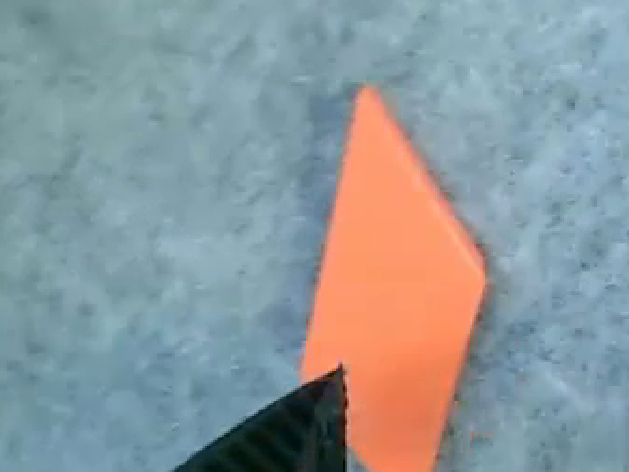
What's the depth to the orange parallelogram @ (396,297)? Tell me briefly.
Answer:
Its depth is about 13.1cm.
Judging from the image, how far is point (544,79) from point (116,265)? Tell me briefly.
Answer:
Roughly 7.6cm in a straight line.
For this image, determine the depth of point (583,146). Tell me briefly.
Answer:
Around 12.7cm.
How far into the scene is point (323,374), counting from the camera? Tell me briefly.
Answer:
Approximately 13.7cm.
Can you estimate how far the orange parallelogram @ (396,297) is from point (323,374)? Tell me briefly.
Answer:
That's roughly 1.8cm.
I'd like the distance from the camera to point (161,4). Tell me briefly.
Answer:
Estimated at 12.9cm.
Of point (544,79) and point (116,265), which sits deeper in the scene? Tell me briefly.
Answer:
Point (116,265), it's more distant.
